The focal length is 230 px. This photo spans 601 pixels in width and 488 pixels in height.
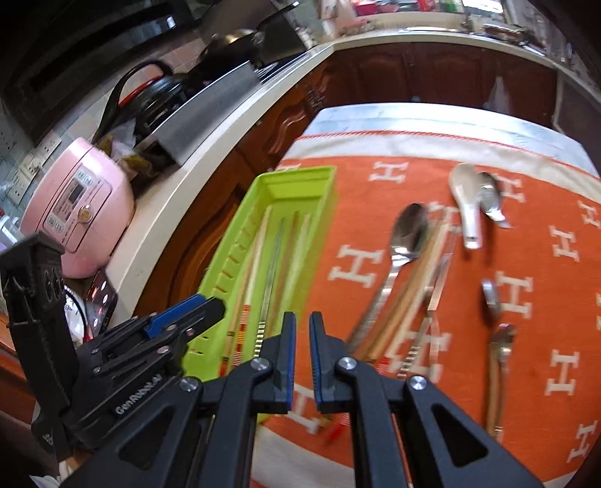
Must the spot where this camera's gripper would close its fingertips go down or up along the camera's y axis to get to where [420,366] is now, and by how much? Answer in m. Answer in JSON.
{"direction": "down", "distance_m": 0.055}

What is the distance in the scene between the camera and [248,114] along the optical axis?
0.397 m

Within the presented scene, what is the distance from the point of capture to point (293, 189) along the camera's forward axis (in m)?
0.309

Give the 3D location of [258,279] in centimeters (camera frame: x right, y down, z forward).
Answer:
(-5.2, 2.5, 27.3)

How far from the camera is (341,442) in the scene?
150 millimetres

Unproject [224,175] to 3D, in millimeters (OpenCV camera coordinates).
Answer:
(-148, -162, 405)

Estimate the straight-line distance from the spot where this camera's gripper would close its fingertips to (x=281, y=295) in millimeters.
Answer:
123

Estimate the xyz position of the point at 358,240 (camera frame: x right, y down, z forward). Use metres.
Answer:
(0.064, -0.021, 0.250)

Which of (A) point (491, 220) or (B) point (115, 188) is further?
(B) point (115, 188)

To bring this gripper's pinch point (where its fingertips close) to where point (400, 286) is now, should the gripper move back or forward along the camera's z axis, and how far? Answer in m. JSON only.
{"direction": "forward", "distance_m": 0.076}

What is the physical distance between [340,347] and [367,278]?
0.461 ft

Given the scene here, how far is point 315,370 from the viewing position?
78 millimetres

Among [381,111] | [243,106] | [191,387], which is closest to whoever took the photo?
[191,387]

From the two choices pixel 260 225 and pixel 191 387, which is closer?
pixel 191 387

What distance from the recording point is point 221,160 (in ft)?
1.203

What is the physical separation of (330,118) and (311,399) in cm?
50.3

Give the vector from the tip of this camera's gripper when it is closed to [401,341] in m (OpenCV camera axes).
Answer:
(0.086, 0.034, 0.048)

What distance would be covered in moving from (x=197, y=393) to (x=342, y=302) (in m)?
0.177

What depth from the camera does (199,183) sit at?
338 millimetres

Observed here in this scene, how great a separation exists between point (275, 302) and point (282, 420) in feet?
0.416

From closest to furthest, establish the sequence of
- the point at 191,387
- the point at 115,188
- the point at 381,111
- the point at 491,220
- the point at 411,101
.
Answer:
1. the point at 191,387
2. the point at 491,220
3. the point at 115,188
4. the point at 381,111
5. the point at 411,101

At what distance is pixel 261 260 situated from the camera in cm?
28.6

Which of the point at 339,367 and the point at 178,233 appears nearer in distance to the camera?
the point at 339,367

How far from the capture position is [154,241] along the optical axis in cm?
28.4

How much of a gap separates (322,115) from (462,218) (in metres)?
0.397

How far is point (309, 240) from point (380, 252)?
0.077 metres

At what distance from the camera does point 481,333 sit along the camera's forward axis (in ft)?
0.490
